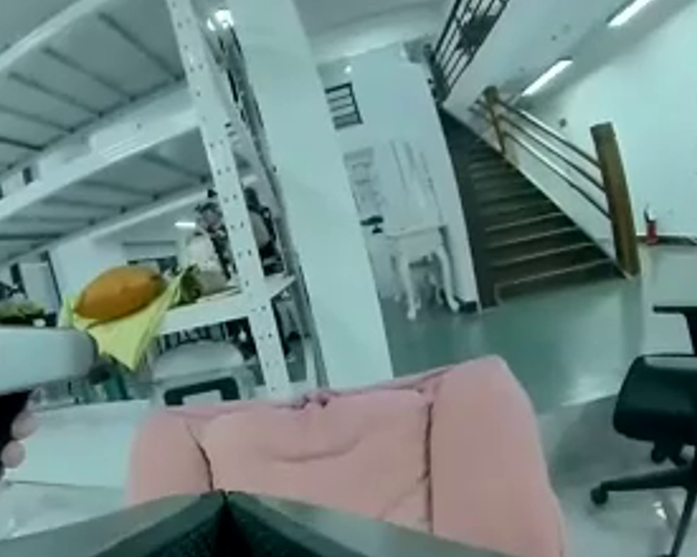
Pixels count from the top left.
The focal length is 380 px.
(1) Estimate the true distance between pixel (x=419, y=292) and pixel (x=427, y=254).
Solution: 41 centimeters.
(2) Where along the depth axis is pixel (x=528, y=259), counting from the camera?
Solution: 357 centimeters.
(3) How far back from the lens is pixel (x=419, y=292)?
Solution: 367 centimeters.
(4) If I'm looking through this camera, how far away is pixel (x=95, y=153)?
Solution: 76 centimeters.
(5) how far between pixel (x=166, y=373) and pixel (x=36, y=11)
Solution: 198 centimeters.
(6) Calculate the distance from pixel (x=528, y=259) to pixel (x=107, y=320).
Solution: 358 centimeters.
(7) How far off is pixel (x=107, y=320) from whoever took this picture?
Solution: 79 centimeters.
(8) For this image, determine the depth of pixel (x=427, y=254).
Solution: 343 centimeters.
